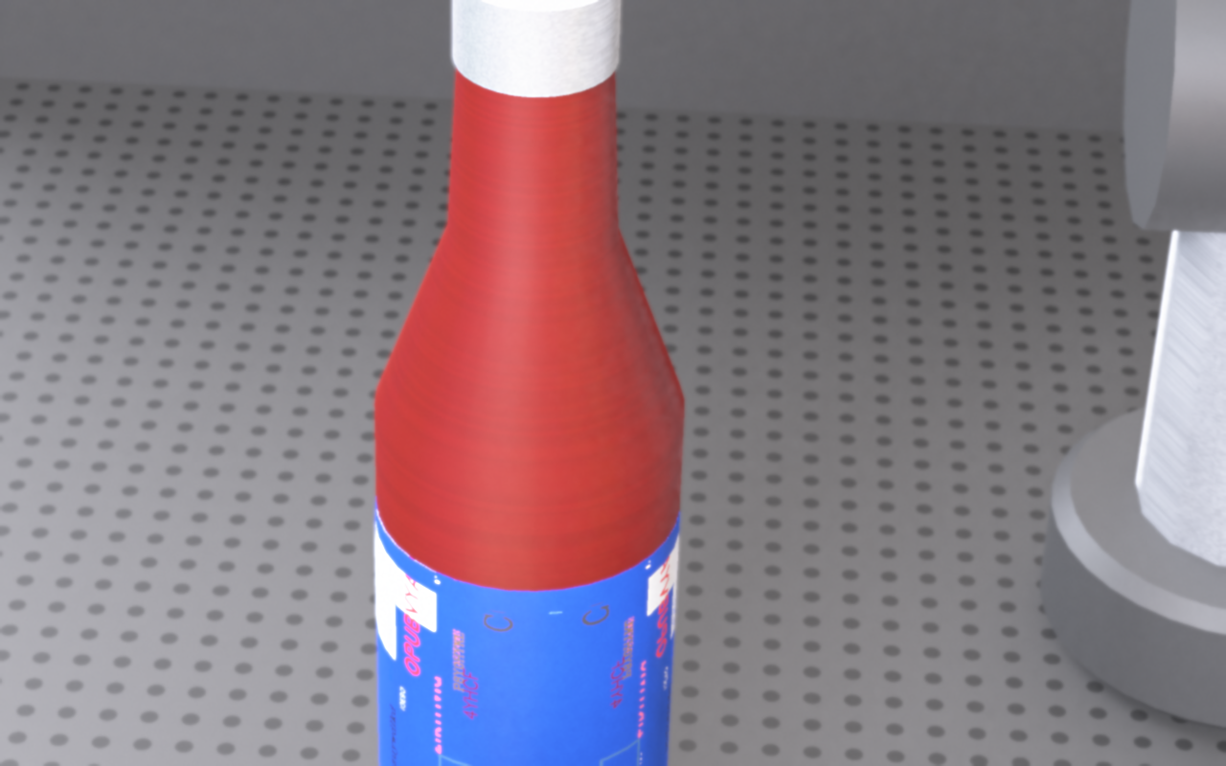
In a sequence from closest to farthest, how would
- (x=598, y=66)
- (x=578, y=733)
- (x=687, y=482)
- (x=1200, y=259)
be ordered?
(x=598, y=66)
(x=578, y=733)
(x=1200, y=259)
(x=687, y=482)

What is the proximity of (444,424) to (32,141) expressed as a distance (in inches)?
15.83

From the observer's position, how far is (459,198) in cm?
59.3

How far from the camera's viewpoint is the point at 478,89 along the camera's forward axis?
0.577 meters

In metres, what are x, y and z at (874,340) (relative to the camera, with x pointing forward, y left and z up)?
(0.897, -0.072, 0.012)

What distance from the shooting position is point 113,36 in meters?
0.993

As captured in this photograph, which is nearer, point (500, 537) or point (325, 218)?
point (500, 537)

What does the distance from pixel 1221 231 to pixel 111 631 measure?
280mm

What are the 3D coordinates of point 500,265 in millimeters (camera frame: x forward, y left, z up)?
(593, 21, 21)

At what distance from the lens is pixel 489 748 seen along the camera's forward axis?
640mm

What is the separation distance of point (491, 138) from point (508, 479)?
6.6cm

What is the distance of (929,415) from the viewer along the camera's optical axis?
868 millimetres

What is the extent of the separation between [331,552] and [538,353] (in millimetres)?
228

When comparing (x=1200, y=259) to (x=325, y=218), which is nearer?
(x=1200, y=259)

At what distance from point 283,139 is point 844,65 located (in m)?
0.171

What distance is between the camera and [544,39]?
56.6 centimetres

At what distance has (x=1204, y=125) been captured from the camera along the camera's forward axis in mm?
682

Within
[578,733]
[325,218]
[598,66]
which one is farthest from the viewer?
[325,218]

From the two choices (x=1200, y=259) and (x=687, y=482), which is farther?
(x=687, y=482)

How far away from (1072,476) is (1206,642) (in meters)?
0.060

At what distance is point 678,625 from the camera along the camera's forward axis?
792 millimetres

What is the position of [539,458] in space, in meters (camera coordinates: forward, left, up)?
(0.602, 0.014, -0.014)

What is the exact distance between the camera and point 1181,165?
688mm
